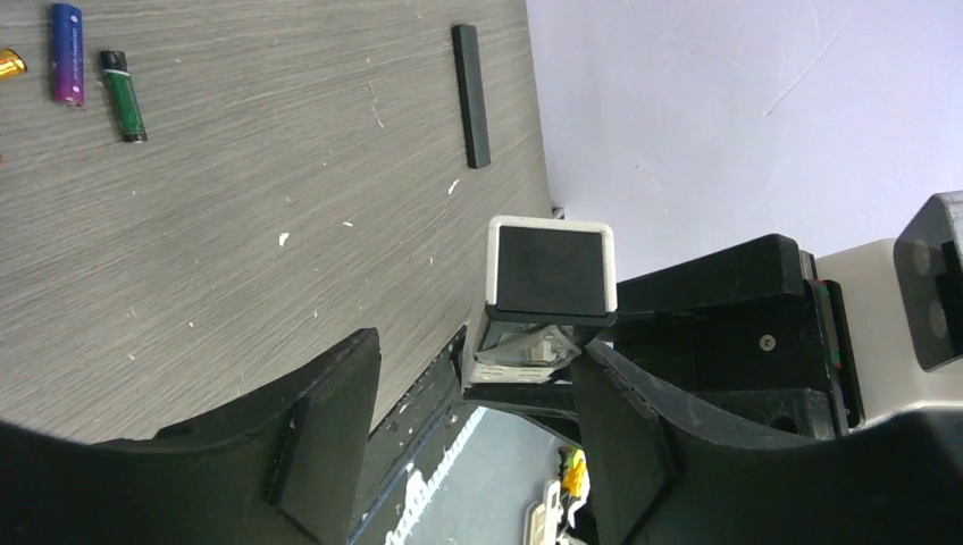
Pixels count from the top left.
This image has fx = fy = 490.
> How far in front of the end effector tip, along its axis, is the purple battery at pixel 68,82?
Around 125 mm forward.
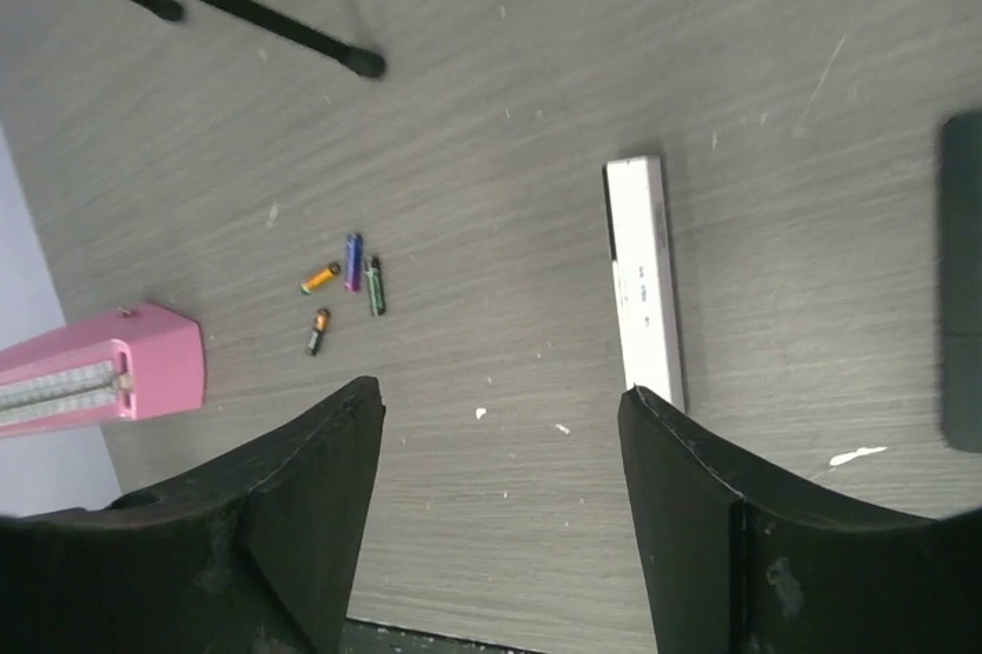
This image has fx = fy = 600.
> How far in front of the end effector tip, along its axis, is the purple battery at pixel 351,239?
Around 251 mm forward.
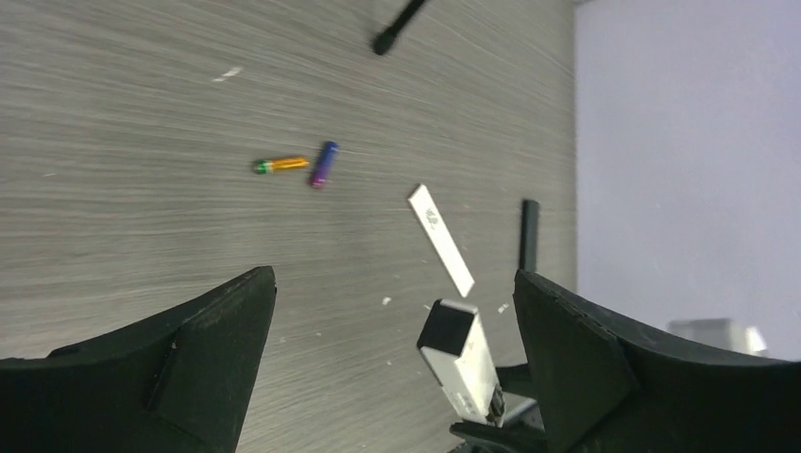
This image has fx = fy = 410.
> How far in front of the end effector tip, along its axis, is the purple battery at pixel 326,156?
Around 187 mm forward.
